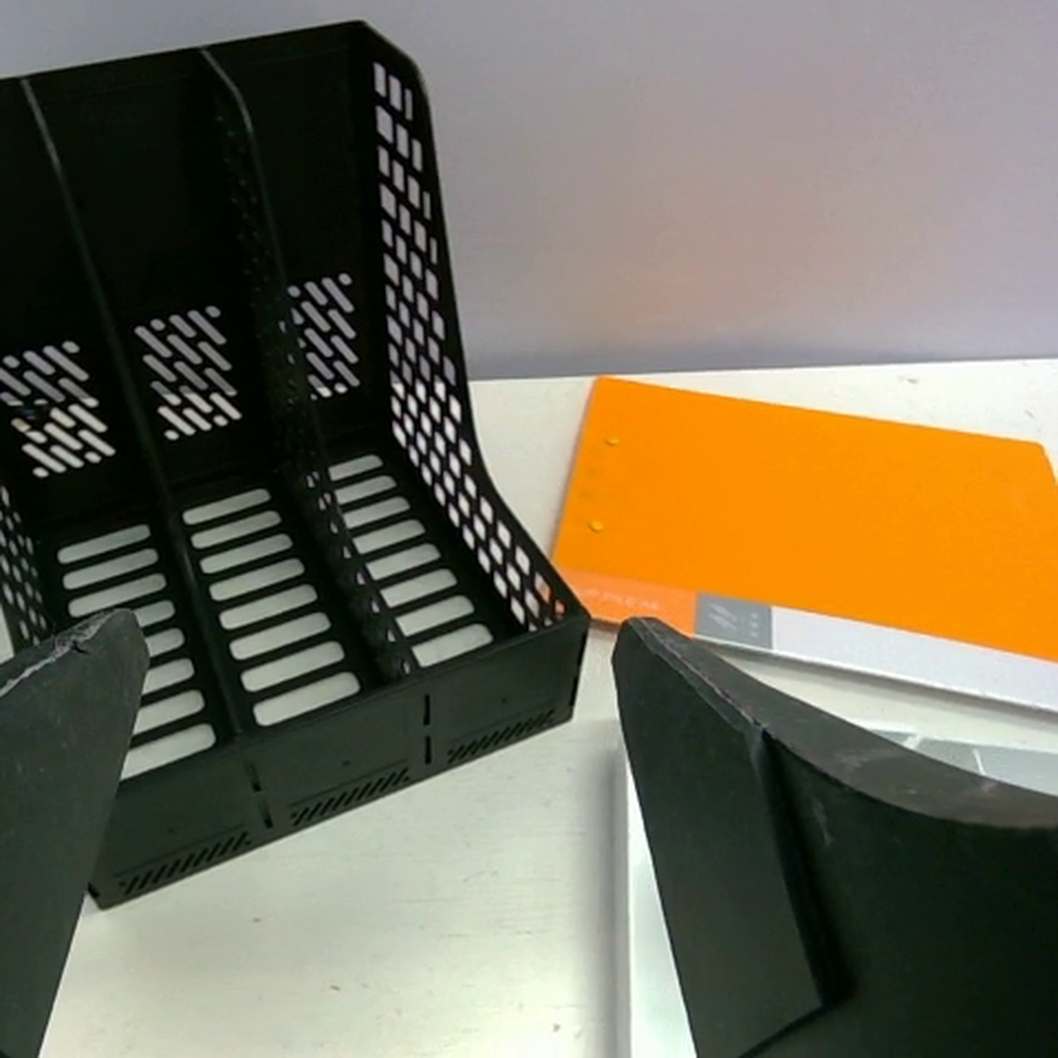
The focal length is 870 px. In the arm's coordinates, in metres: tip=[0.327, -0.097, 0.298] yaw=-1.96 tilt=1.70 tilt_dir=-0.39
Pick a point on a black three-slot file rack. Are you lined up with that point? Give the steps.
Black three-slot file rack: pixel (225, 508)
Going straight down, the gripper lands: below the picture
Error right in the picture ≈ -0.118 m
Error up in the picture ≈ 0.333 m
Picture right, in the arm's axes = (cos(yaw), sin(yaw)) = (cos(-1.96), sin(-1.96)) = (-0.379, -0.925)
Picture up, in the arm's axes = (-sin(yaw), cos(yaw)) = (0.925, -0.379)
Move = error right * picture right + error up * picture up = -0.118 * (-0.379, -0.925) + 0.333 * (0.925, -0.379) = (0.353, -0.017) m
Goal = tip + move = (0.327, -0.097) + (0.353, -0.017) = (0.680, -0.114) m
Distance to move = sqrt(0.353^2 + (-0.017)^2) = 0.353 m
Lined up (within 0.02 m)? 0.353 >= 0.02, so no
